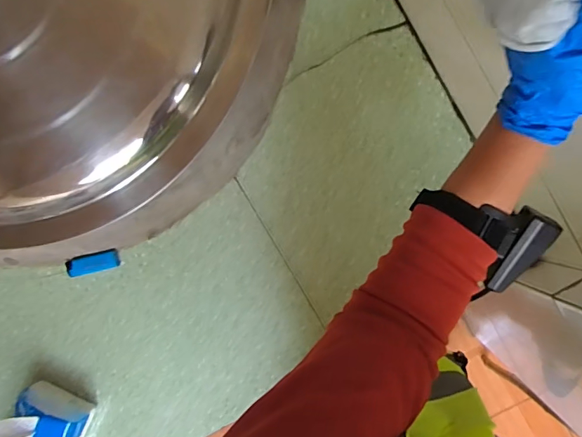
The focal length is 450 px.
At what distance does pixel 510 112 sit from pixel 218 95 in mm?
385

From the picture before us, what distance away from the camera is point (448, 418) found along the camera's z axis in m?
0.365

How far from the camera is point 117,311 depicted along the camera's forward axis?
66.7cm

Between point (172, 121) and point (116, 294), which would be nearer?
point (172, 121)

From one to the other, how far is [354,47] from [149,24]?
0.856 feet

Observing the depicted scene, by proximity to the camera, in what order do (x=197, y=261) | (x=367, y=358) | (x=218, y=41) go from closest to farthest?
(x=367, y=358), (x=218, y=41), (x=197, y=261)

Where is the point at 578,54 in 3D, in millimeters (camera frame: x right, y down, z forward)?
(162, -92, 253)

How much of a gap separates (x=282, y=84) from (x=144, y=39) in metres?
0.180

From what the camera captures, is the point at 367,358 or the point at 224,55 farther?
the point at 224,55

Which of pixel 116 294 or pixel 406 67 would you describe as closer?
pixel 406 67

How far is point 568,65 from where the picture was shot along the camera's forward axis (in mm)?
258

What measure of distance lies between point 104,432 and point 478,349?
3.190 ft

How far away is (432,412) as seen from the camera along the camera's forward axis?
381 millimetres

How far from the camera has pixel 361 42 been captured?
0.612m

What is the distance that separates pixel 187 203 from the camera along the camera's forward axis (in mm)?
638

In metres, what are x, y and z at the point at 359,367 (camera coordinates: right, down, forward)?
(0.042, 0.091, 0.266)

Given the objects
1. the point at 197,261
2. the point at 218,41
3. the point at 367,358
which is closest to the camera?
the point at 367,358

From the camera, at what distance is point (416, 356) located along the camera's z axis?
0.987 ft

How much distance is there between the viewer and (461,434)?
32.8 cm

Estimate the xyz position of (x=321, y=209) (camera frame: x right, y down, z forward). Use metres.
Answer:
(0.044, -0.011, 0.625)

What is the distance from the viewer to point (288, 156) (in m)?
0.626

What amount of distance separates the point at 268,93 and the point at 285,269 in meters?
0.237

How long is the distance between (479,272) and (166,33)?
0.497 meters
